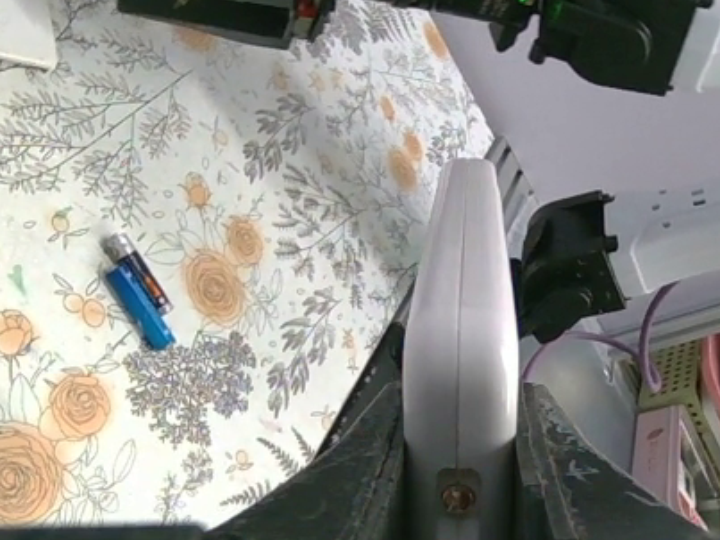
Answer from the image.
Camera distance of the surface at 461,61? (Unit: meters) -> 0.836
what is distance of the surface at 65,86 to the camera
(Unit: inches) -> 15.4
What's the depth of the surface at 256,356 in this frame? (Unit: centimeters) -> 43.2
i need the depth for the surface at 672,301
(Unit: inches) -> 35.7
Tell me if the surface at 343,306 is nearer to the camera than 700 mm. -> Yes
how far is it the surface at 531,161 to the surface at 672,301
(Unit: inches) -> 9.9
